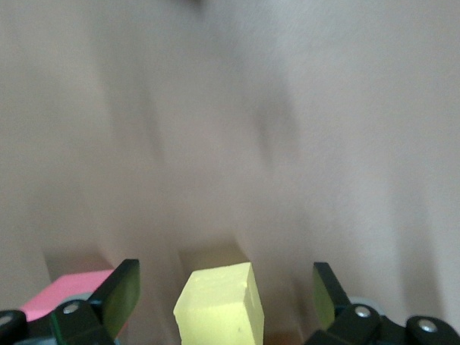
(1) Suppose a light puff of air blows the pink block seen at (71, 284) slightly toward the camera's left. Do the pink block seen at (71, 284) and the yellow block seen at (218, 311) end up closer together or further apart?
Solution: Further apart
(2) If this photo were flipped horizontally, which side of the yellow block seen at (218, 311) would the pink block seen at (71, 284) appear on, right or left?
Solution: Right
